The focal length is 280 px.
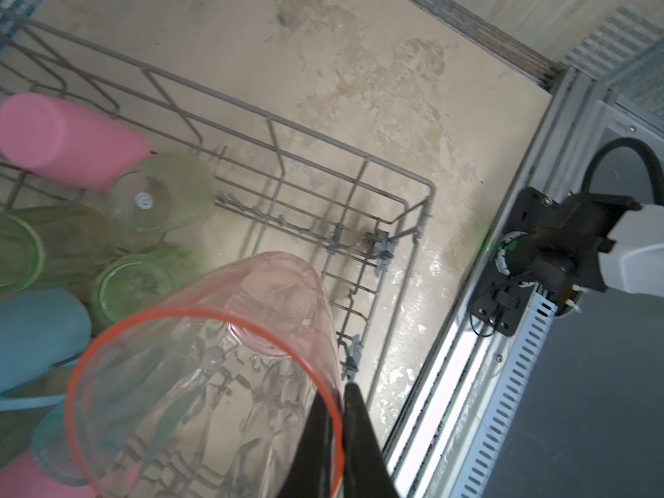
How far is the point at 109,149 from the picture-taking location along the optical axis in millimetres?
275

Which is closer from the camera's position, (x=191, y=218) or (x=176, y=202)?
(x=176, y=202)

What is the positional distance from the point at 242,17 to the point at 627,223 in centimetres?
52.9

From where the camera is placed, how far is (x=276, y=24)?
41.3cm

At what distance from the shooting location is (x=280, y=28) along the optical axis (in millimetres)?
413

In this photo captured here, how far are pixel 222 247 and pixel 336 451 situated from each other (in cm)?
34.8

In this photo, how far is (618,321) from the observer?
0.401 m

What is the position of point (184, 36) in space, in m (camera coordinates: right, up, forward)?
(-0.216, 0.292, 0.404)

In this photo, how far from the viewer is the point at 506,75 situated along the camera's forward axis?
42.8 cm

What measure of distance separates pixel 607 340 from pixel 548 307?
0.313 feet

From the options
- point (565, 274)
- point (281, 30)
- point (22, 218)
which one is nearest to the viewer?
point (22, 218)

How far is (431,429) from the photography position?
0.378 m

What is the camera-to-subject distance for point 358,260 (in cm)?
38.4

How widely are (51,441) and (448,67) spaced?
0.594 m

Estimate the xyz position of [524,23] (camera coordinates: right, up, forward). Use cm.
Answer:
(30.0, 32.7, 41.6)

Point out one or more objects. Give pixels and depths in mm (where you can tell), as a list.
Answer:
- pink cup (67, 142): 239 mm
- pink-orange cup (201, 379)
- light-blue mug (15, 336): 252 mm

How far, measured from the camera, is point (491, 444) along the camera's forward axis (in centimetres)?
37.7

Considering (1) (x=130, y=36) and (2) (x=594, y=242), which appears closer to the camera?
(2) (x=594, y=242)
